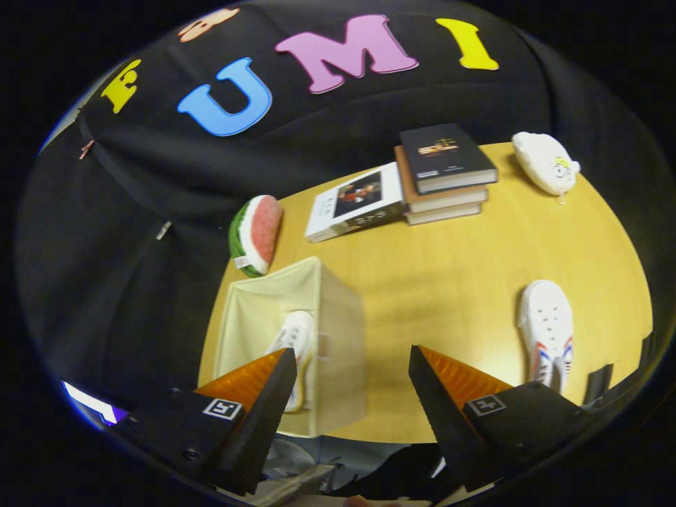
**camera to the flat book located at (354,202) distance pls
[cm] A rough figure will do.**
52 cm

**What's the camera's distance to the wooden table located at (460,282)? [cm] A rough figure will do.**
35 cm

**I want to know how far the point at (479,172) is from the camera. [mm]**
334 mm

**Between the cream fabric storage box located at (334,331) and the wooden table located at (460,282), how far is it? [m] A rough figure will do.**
0.24 m

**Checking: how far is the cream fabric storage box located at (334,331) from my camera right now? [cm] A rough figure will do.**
28 cm

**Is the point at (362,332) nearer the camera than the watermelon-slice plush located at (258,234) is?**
Yes

